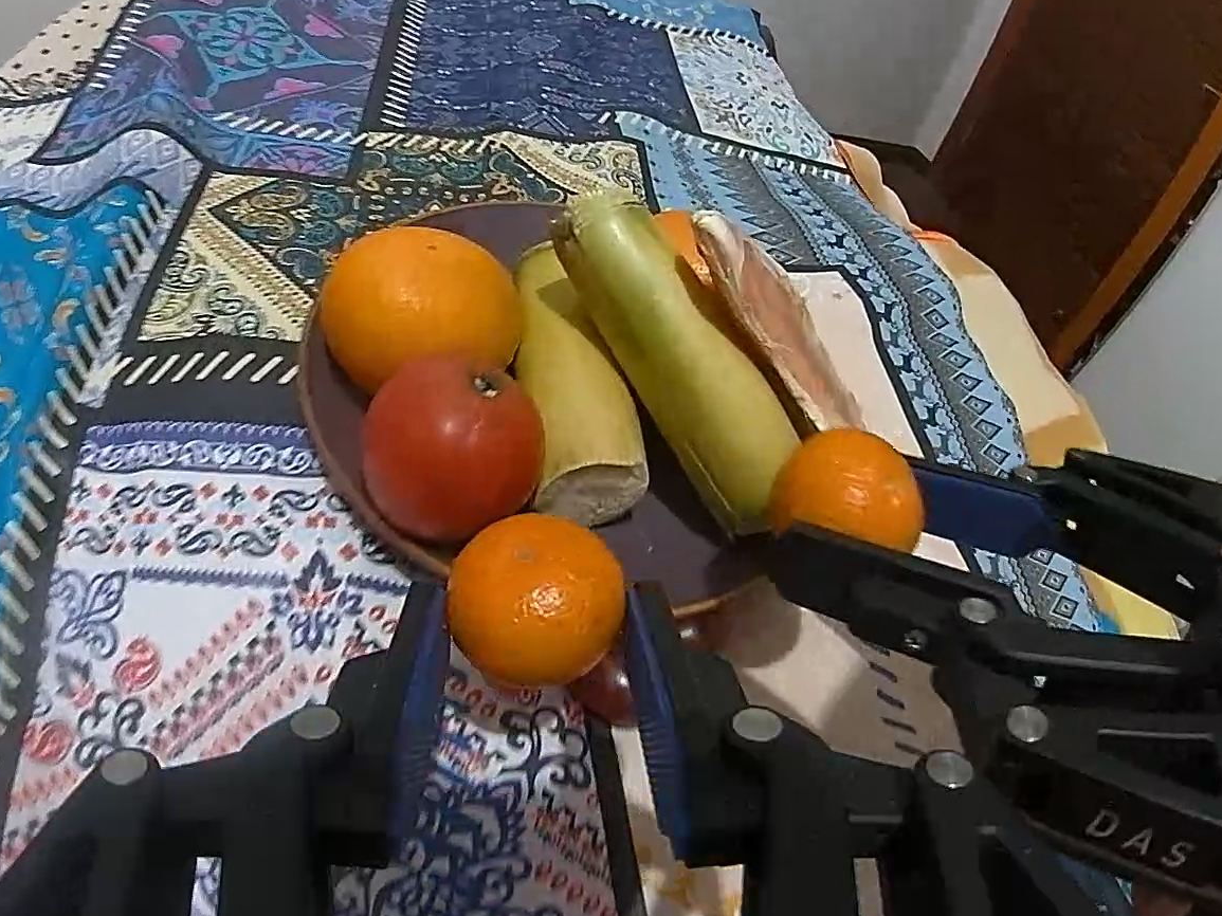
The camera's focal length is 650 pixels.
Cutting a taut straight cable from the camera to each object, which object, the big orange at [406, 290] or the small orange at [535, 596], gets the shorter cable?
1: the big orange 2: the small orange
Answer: 2
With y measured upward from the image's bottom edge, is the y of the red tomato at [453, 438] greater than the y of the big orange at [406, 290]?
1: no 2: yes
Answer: 1
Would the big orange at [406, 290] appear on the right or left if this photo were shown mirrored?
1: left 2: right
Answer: 2
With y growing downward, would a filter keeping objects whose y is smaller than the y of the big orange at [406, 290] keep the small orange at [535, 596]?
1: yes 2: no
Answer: 2
